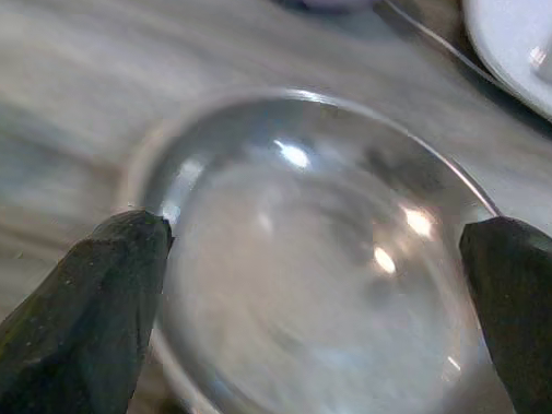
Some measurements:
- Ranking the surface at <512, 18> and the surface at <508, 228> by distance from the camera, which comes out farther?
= surface at <512, 18>
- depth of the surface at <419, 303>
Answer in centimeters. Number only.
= 18.6
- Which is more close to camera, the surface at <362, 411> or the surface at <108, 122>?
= surface at <362, 411>
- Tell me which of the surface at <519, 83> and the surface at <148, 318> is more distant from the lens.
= surface at <519, 83>
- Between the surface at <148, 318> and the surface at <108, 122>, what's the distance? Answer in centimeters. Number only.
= 12.5
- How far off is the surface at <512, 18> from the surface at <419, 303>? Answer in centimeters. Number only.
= 20.6
